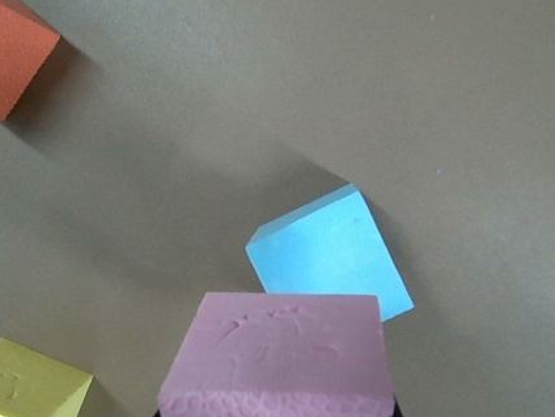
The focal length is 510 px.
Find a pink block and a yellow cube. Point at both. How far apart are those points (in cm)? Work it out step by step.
Pink block: pixel (278, 388), depth ≈ 12.8 cm
Yellow cube: pixel (7, 397), depth ≈ 25.9 cm
Offset across the image ≈ 15.7 cm
Depth offset = 25.9 - 12.8 = 13.1 cm
Distance = √(offset across the image² + depth offset²) = √(15.7² + 13.1²) = 20.4 cm
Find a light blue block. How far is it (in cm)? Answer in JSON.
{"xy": [325, 247], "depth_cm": 23.4}
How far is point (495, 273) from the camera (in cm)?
29.3
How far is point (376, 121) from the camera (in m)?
0.281
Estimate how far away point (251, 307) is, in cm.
16.2
